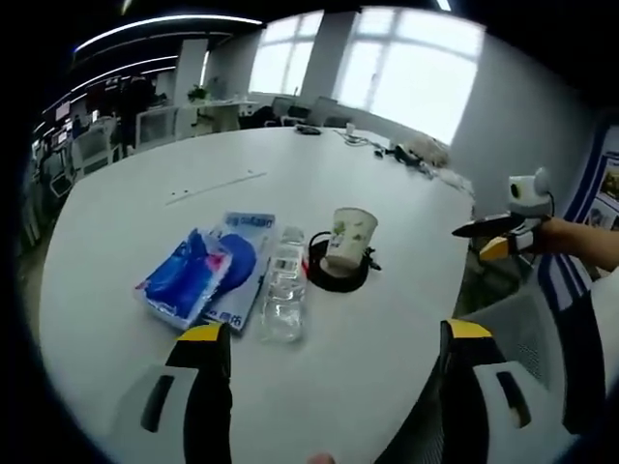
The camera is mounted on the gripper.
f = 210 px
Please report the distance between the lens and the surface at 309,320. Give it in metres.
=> 0.249 m.
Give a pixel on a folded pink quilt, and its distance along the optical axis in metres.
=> The camera can't see the folded pink quilt from here.
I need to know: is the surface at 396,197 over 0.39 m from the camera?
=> Yes.
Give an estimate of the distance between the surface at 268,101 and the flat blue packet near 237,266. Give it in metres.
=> 4.022 m.
